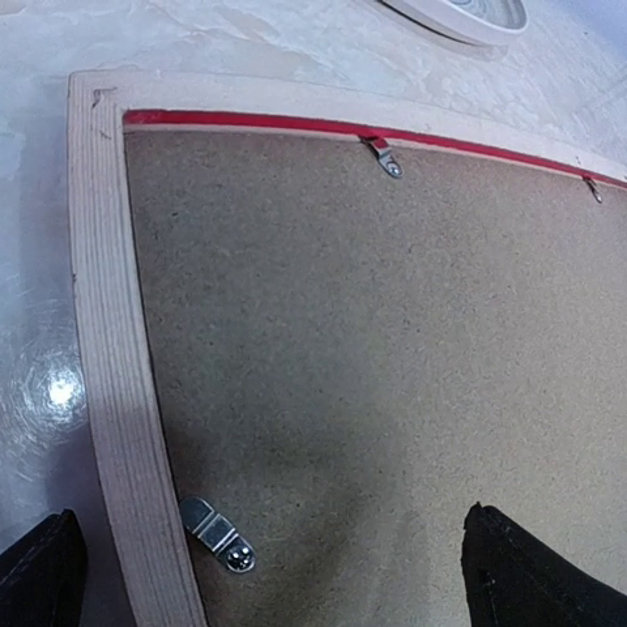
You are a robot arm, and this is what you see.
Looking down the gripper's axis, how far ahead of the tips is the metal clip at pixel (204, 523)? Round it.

approximately 1 cm

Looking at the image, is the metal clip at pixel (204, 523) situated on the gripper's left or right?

left

